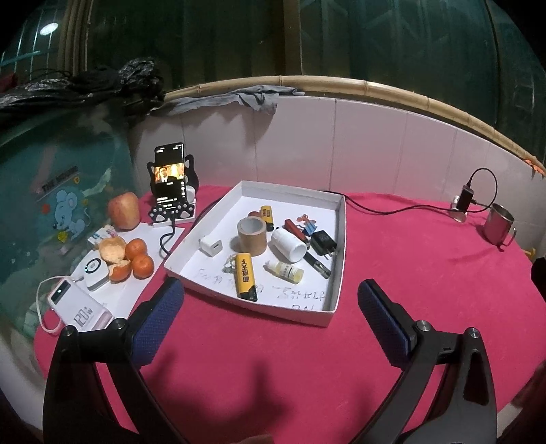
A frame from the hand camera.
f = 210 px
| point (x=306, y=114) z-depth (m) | 0.44 |
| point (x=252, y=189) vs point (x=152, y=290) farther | point (x=252, y=189) |
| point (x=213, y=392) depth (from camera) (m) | 0.17 |
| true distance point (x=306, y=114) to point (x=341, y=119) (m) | 0.09 |
